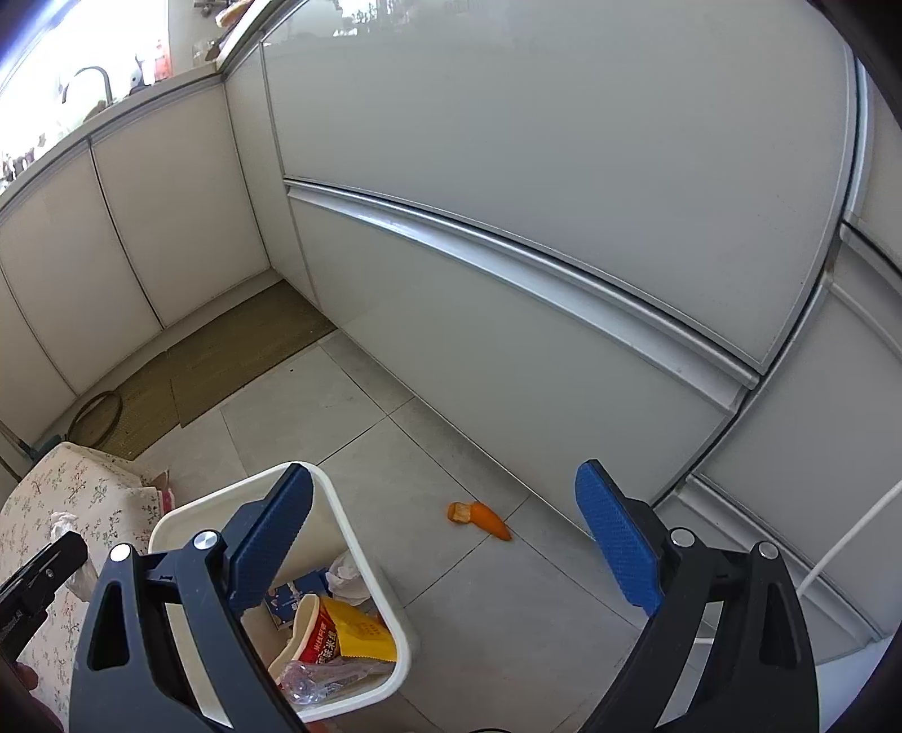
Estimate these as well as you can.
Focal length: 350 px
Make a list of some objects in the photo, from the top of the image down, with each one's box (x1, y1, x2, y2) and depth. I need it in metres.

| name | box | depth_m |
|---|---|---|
| white cabinet | [225, 48, 316, 302] | 0.788 |
| white cabinet | [290, 185, 754, 526] | 0.299 |
| brown floor mat | [72, 280, 335, 460] | 0.754 |
| white trash bin | [149, 461, 417, 725] | 0.367 |
| orange carrot piece | [448, 501, 512, 541] | 0.502 |
| crumpled white tissue | [326, 550, 371, 606] | 0.362 |
| blue package | [266, 568, 330, 629] | 0.362 |
| yellow snack wrapper | [320, 597, 397, 662] | 0.281 |

